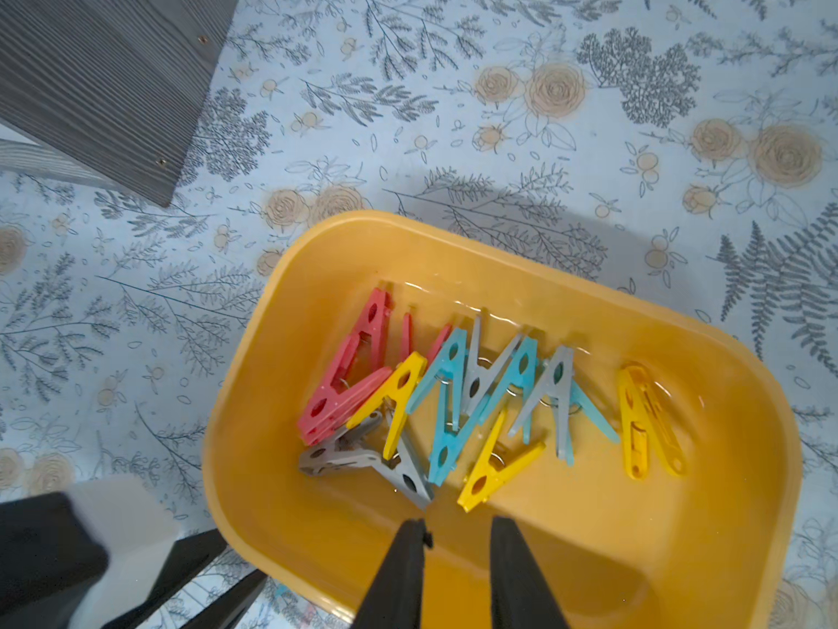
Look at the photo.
Along the tool axis, the yellow clothespin seen at (488, 478) sits beyond the tool tip by eighty-eight millimetres.
In this image, the centre-frame yellow-orange plastic tub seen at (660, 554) sits on the gripper's right.
The side offset from the fingertips to the yellow pin seen at (645, 423) works out to one hundred millimetres to the right.
